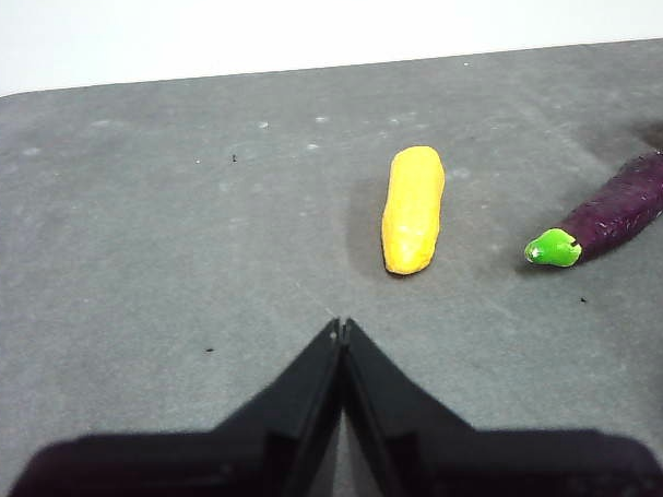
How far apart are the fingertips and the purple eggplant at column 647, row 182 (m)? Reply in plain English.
Measured at the fingertips, my distance to the purple eggplant at column 647, row 182 is 0.299 meters.
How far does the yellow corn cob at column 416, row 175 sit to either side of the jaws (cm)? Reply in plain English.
The left-right offset of the yellow corn cob at column 416, row 175 with respect to the end effector is 5.3 centimeters right.
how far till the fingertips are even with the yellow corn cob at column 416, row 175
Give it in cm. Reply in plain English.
The fingertips would draw level with the yellow corn cob at column 416, row 175 after a forward move of 22.9 centimeters.
